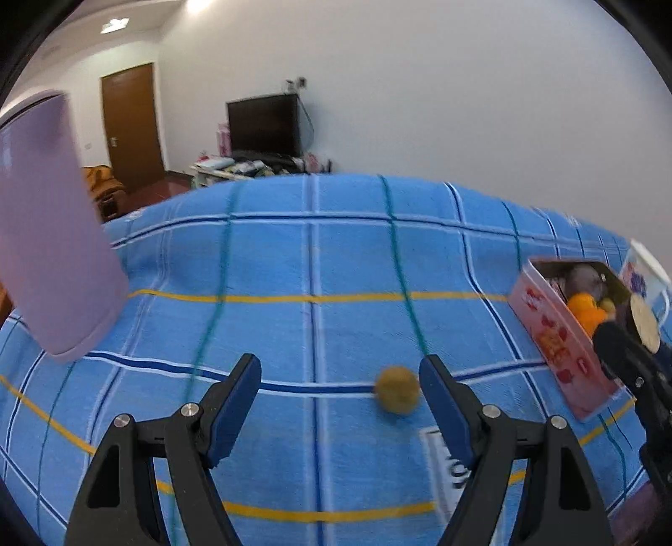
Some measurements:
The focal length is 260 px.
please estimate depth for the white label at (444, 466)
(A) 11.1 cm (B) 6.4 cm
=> A
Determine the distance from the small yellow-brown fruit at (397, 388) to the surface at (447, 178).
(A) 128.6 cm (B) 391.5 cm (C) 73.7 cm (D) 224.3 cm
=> A
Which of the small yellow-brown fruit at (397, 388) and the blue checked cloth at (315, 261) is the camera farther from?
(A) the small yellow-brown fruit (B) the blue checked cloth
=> B
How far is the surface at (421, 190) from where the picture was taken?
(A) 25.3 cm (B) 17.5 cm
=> A
